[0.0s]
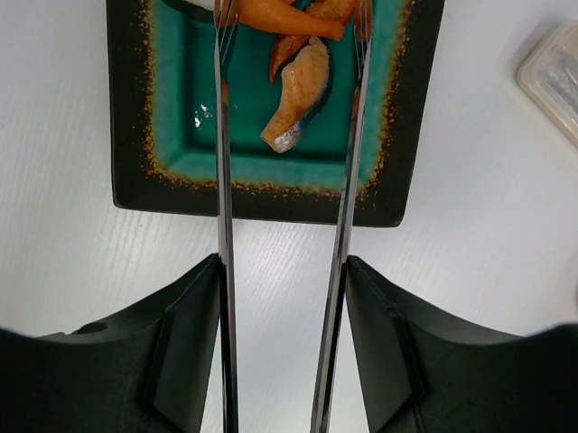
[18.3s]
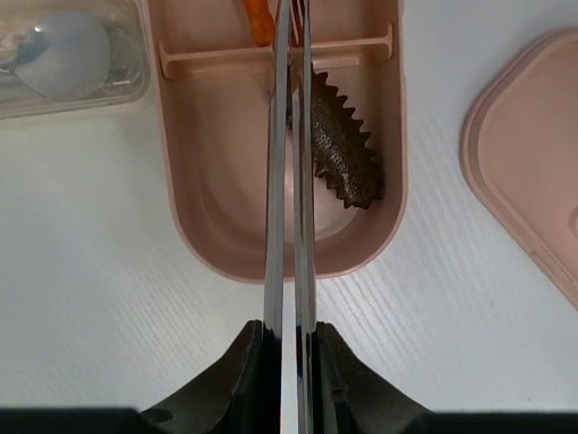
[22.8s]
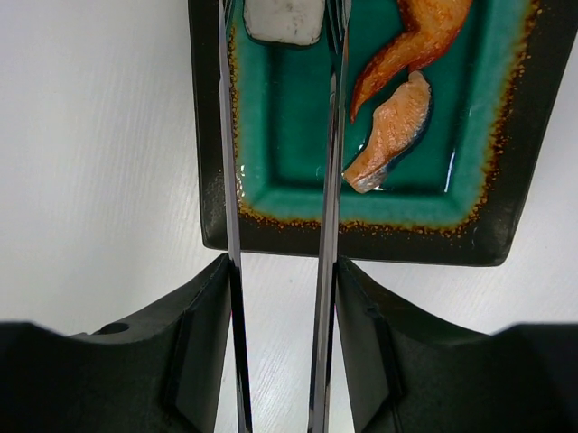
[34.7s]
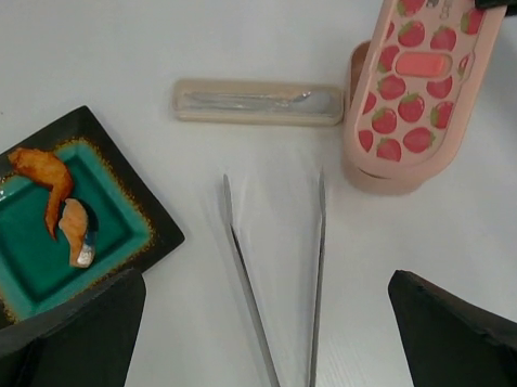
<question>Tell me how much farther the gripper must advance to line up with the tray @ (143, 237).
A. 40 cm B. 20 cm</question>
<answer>B. 20 cm</answer>
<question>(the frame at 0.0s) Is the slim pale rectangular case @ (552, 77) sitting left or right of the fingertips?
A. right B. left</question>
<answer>A. right</answer>
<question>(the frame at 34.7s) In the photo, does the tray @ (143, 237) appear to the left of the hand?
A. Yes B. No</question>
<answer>A. Yes</answer>
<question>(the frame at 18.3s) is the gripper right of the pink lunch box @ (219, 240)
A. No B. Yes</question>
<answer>B. Yes</answer>
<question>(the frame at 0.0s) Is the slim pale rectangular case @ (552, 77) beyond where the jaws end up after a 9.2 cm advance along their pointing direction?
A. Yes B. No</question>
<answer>A. Yes</answer>
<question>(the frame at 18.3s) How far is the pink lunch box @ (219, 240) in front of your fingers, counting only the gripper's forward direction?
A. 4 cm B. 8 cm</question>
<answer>B. 8 cm</answer>
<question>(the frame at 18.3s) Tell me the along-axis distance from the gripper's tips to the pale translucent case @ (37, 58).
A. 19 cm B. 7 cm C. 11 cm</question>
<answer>C. 11 cm</answer>
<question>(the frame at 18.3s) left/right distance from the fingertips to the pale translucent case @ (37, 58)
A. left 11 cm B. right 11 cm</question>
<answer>A. left 11 cm</answer>
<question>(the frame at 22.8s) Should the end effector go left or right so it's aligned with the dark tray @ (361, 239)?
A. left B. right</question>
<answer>B. right</answer>
